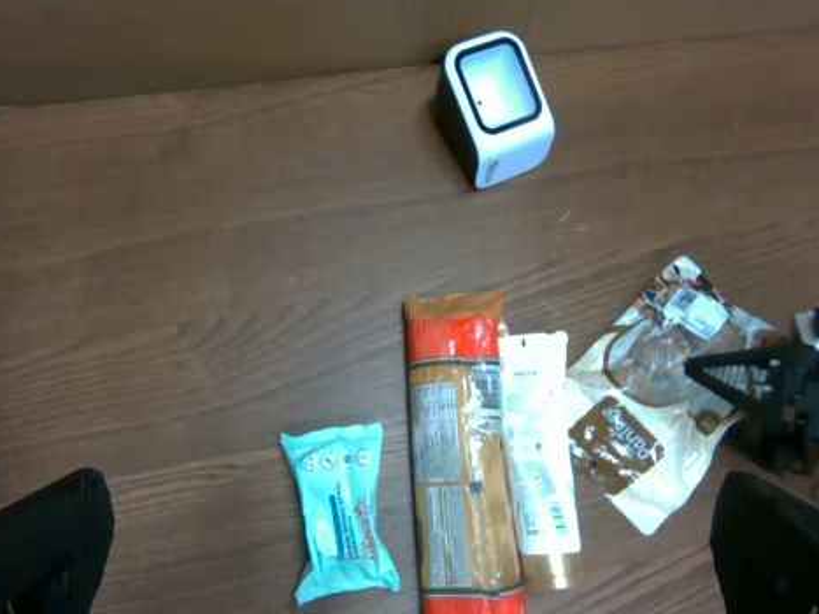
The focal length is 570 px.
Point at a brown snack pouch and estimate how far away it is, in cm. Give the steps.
Position in the image: (462, 492)
Edges: (413, 459), (502, 452)
Size in pixels = sqrt((502 - 413)^2 + (459 - 452)^2) = 89 px
Physical size ≈ 7.4 cm
Depth = focal length * physical size / size in pixels = 570 * 7.4 / 89 = 47.4 cm
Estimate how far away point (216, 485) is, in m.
0.474
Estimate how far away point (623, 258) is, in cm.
59.1
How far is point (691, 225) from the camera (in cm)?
61.5
